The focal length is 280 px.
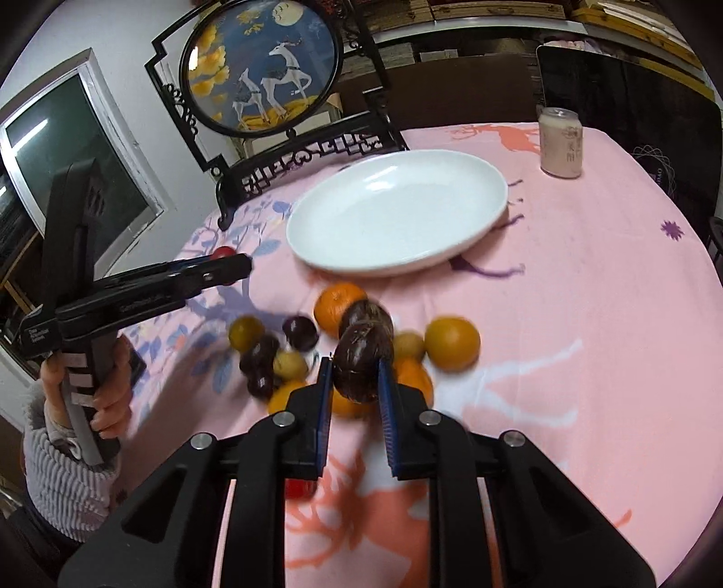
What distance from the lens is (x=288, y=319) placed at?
22.2cm

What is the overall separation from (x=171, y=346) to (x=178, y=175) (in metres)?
1.22

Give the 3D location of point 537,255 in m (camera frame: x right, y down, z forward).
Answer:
(0.161, -0.036, 0.212)

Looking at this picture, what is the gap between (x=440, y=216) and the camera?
288mm

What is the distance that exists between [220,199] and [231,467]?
54.9cm

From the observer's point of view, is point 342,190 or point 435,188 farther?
point 342,190

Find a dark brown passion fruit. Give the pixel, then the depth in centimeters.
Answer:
(359,367), 11.5 centimeters

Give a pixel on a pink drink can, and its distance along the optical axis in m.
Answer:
[561,143], 0.240 m

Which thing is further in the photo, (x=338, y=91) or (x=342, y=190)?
(x=338, y=91)

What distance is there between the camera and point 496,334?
18.1 cm

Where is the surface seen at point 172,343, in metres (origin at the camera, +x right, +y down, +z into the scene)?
(-0.245, 0.063, 0.306)

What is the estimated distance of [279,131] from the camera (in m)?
0.44

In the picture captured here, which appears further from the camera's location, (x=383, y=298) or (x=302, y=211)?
(x=302, y=211)

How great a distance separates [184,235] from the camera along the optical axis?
118.6cm

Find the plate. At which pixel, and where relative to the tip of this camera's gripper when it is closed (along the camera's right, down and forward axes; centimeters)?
[339, 244], offset (-2.2, -9.3, 17.8)

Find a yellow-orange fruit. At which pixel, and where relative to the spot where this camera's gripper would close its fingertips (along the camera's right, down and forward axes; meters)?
[451, 343], offset (0.056, -0.008, 0.033)

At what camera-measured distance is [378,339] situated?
12.4cm

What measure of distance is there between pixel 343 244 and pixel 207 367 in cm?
20.0

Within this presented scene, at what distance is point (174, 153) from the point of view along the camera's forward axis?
3.372ft

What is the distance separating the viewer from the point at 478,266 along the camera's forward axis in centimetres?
23.0

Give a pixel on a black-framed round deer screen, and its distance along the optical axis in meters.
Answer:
(266, 68), 0.349 meters

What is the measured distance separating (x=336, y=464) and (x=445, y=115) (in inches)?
46.69
